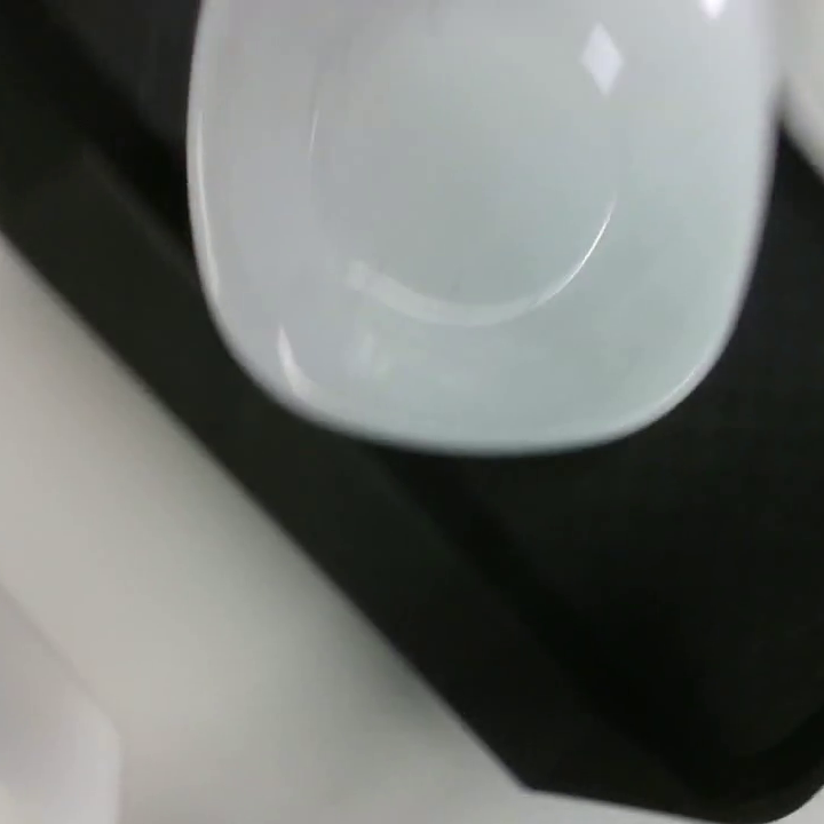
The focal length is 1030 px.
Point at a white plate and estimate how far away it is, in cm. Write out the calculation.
Position in the image: (481, 161)
Endpoints: (193, 226), (760, 226)
Size in the image = 760 − 193 = 567 px
Real size ≈ 13.1 cm
Depth = focal length × real size / size in the image = 1030 × 13.1 / 567 = 23.8 cm
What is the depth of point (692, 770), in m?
0.28
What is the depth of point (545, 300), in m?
0.25
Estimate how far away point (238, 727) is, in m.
0.26
